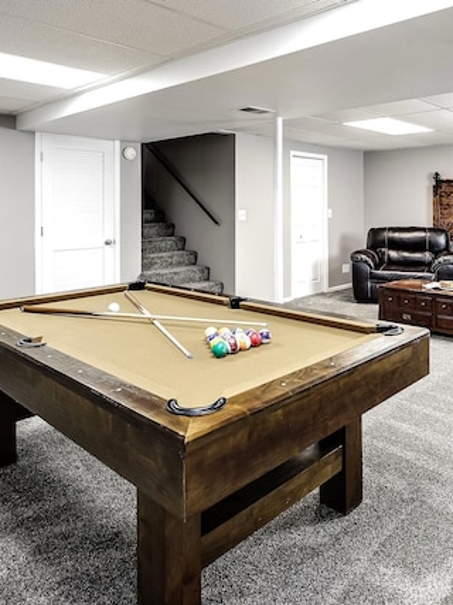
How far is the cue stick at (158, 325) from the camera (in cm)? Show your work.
Edges: (125, 292), (191, 358)
Real size ≈ 39.7 cm
Apparent size = √((191 - 125)² + (358 - 292)²) = 93 px
Focal length ≈ 540 px
Depth = focal length · real size / apparent size = 540 · 39.7 / 93 = 230.5 cm
